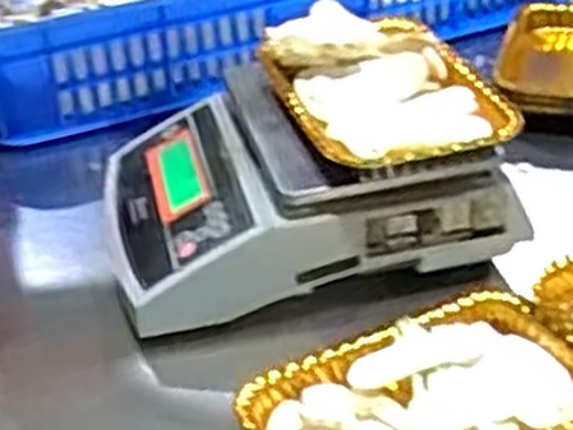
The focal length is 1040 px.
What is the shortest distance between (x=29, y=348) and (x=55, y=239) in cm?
12.1

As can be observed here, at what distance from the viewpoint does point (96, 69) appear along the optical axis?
0.829 m

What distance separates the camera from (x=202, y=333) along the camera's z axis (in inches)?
24.36

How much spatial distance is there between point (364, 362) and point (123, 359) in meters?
0.145

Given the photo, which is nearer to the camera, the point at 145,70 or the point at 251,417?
the point at 251,417

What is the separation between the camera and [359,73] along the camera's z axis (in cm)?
66.7

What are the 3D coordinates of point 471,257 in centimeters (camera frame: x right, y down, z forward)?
(11.7, 2.7, 64.7)

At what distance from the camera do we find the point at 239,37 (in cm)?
88.6

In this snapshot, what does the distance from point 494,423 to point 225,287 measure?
0.580 ft

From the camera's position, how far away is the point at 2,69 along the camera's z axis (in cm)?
80.1

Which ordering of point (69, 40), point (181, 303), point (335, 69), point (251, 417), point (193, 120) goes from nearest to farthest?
point (251, 417) < point (181, 303) < point (335, 69) < point (193, 120) < point (69, 40)

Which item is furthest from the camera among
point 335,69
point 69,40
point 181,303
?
point 69,40

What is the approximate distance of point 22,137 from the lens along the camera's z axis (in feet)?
2.750

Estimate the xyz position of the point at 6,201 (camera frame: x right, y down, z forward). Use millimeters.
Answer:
(-204, -10, 772)

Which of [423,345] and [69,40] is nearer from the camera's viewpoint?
[423,345]

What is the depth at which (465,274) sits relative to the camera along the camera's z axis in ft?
2.158

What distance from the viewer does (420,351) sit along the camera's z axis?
1.846ft

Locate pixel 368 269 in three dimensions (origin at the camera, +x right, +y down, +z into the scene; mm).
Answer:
(49, 33, 621)

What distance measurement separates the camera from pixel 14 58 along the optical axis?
0.801 m

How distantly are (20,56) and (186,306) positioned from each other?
0.301m

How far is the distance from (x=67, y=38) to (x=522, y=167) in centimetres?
36.6

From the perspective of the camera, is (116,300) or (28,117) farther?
(28,117)

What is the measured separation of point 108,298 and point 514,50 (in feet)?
1.538
